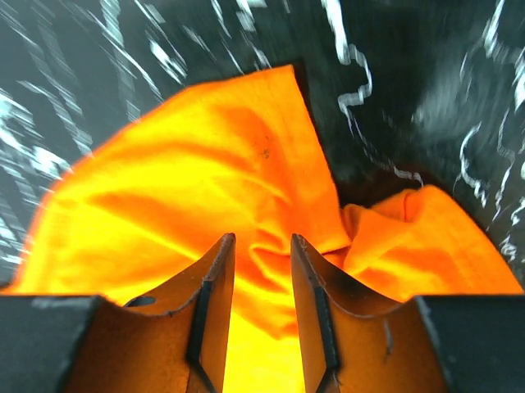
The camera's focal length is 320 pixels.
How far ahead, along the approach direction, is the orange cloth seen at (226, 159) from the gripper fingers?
5.6 cm

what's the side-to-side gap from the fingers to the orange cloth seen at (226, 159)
left: 2.0 cm

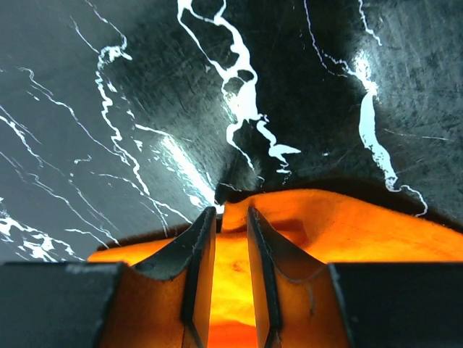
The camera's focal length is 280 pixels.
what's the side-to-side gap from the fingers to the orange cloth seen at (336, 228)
right: 5.0 cm

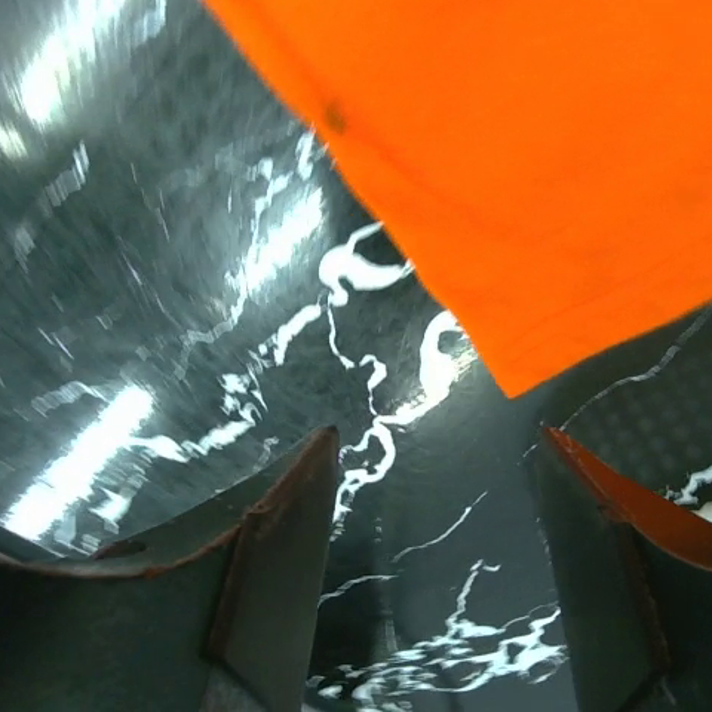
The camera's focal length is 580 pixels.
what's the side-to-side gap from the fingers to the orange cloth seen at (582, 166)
right: 4.3 cm

